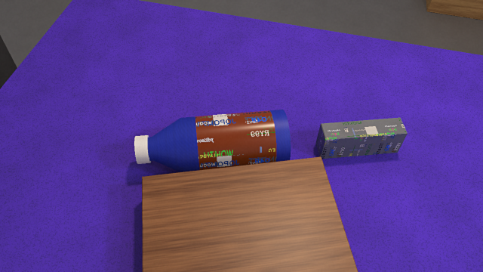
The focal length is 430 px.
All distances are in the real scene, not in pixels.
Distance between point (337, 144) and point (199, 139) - 15.5 centimetres
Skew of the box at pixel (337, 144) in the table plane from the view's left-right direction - 7°
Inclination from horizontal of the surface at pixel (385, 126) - 0°
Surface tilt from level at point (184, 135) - 17°
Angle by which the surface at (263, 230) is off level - 0°
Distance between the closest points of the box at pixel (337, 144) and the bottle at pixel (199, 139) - 4.2 centimetres
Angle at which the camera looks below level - 52°
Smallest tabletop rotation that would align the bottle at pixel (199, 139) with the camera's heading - 81°
